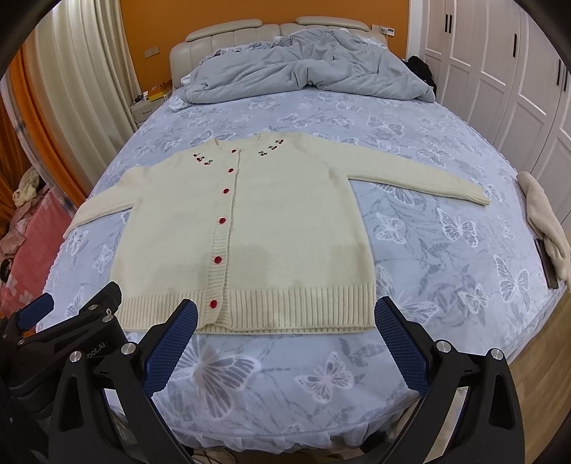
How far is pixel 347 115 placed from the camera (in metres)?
0.694

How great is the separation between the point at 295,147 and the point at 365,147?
19.5 cm

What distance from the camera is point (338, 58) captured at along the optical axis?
1030 mm

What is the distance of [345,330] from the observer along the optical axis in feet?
0.922

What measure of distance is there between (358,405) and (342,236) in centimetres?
27.0

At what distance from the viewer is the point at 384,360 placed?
0.812 feet

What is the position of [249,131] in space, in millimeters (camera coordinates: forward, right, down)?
(644, -116, -348)

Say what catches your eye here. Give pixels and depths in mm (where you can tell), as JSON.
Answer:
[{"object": "bed", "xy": [445, 257], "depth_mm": 331}, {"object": "rumpled grey duvet", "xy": [303, 67], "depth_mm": 824}, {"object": "beige cloth", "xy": [546, 224]}]

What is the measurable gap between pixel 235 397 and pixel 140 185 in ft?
1.836

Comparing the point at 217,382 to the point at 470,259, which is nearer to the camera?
the point at 217,382

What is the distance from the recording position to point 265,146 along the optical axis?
0.569 metres

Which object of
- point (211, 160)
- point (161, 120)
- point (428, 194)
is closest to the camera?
point (428, 194)

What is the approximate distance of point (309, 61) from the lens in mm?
833

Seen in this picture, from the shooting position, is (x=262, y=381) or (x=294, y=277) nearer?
(x=262, y=381)

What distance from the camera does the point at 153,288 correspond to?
330mm

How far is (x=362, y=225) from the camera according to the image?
369 mm

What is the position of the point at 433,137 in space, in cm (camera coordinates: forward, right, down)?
(61.1, 53.4, -37.4)

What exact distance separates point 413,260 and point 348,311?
0.154 meters
